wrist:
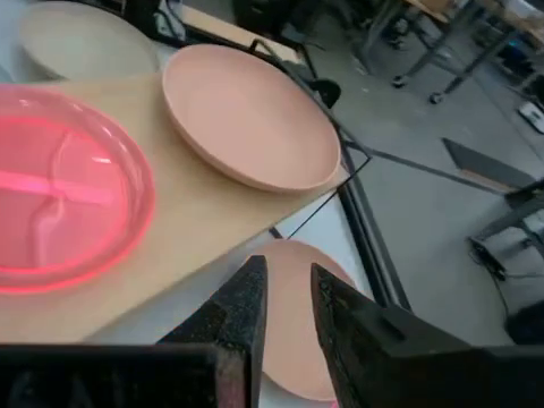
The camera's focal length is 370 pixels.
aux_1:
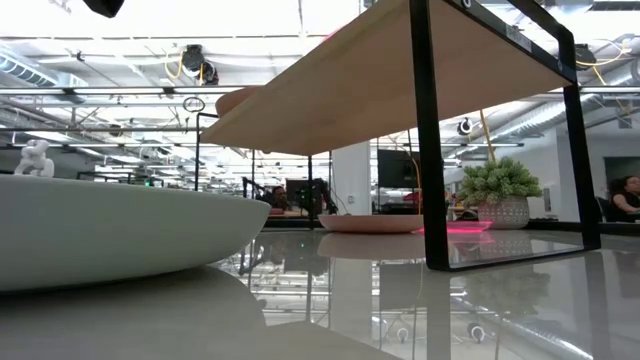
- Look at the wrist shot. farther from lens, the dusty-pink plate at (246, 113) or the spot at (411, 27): the spot at (411, 27)
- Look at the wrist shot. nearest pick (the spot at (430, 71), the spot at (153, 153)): the spot at (153, 153)
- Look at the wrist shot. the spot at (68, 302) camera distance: 0.19m
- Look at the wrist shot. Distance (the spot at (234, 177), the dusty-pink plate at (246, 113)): 0.12m
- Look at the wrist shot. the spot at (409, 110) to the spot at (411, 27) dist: 1.10m
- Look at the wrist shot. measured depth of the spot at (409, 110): 3.28m
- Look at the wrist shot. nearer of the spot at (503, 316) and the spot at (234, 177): the spot at (234, 177)
